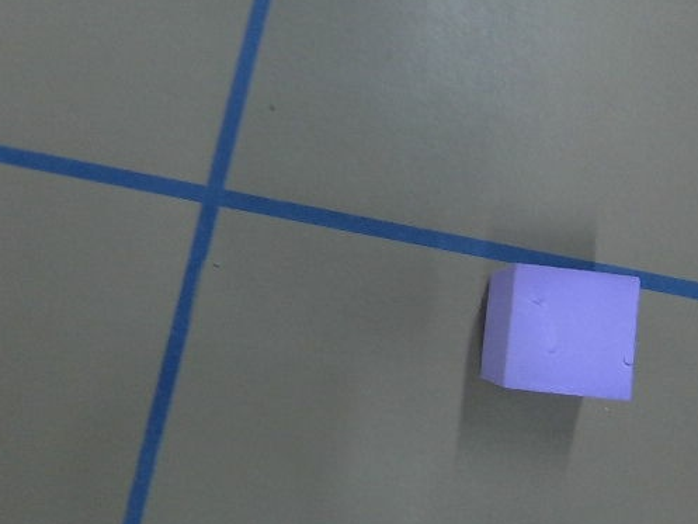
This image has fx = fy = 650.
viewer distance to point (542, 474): 35.6 centimeters
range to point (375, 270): 36.8 centimeters
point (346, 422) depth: 35.9 centimeters
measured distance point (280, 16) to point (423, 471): 27.4 centimeters
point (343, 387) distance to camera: 36.1 centimeters
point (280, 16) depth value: 38.5 centimeters
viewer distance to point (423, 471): 35.6 centimeters
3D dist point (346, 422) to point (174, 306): 11.5 centimeters
